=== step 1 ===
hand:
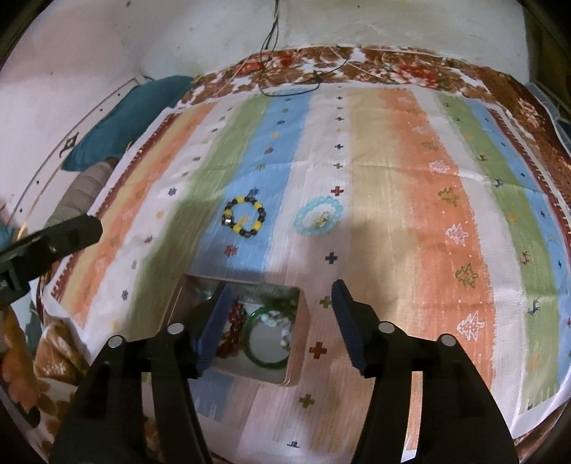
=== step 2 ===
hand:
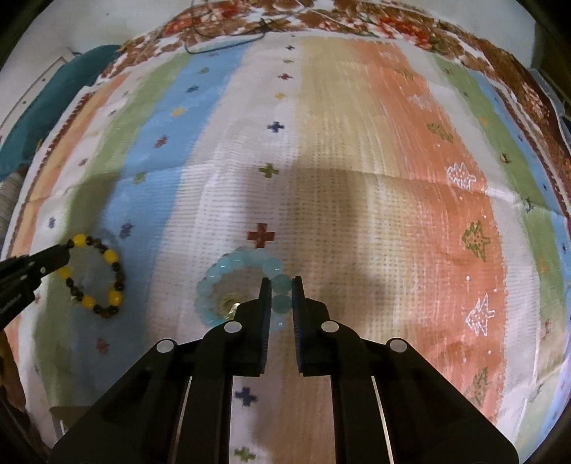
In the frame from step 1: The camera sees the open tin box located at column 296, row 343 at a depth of 178 mm.
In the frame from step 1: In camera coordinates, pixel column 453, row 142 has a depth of 340 mm.
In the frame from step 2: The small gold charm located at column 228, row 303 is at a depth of 140 mm.
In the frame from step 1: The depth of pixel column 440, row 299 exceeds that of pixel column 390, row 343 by 140 mm.
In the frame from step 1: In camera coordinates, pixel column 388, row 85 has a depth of 515 mm.
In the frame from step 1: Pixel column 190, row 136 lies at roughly 557 mm from the camera.
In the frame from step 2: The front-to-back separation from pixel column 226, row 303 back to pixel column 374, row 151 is 39 mm.
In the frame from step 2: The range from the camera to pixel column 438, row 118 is 201 mm.
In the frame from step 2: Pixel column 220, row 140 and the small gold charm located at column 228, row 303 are 154 mm apart.
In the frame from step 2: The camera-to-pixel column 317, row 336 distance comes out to 77 mm.
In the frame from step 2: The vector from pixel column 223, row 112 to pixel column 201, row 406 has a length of 261 mm.
